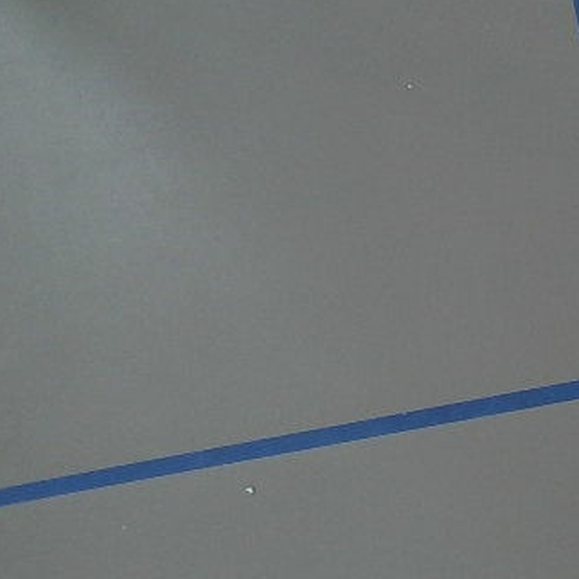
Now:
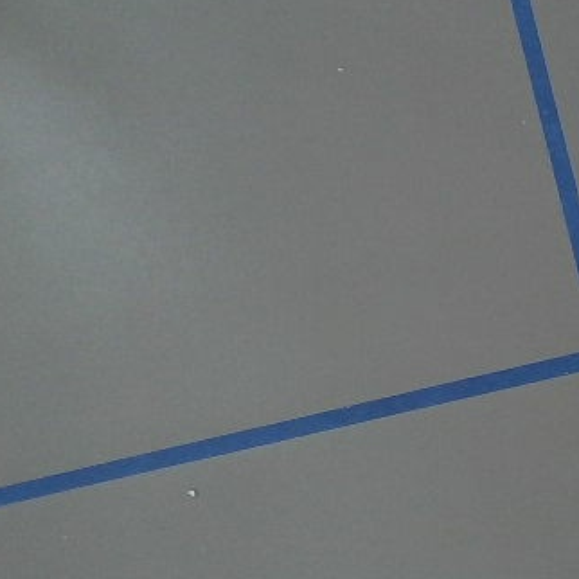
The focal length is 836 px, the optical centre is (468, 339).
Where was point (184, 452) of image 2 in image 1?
[243, 450]
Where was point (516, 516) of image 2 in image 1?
[565, 526]
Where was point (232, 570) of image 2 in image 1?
[287, 566]
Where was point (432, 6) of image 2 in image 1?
[501, 28]
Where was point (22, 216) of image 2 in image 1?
[92, 214]
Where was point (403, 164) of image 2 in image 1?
[467, 181]
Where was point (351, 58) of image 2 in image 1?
[420, 75]
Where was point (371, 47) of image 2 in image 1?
[440, 66]
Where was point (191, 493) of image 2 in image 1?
[249, 490]
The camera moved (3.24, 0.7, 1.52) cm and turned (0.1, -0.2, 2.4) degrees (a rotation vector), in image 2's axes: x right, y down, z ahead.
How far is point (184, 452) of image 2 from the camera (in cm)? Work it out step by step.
Same point in image 1: (243, 450)
Lens distortion: small
Without the rotation = (243, 450) rotated by (-0.1, 0.2, -2.4) degrees = (251, 461)
Parallax in x = 251 - 184 = 67 px
Pixels from centre = 251 - 468 = -217 px
Depth = (focal length · move right - pixels from centre · move ahead) / parallax = (836 · 3.24 - (-217) · 1.52) / 67 = (2708.64 - (-329.84)) / 67 = 3038.48 / 67 = 45.4 cm
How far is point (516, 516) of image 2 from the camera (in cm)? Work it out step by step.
Same point in image 1: (565, 526)
Lens distortion: small
Without the rotation = (565, 526) rotated by (-0.1, 0.2, -2.4) degrees = (576, 523)
Parallax in x = 576 - 516 = 60 px
Pixels from centre = 576 - 468 = 108 px
Depth = (focal length · move right - pixels from centre · move ahead) / parallax = (836 · 3.24 - 108 · 1.52) / 60 = (2708.64 - 164.16) / 60 = 2544.48 / 60 = 42.4 cm
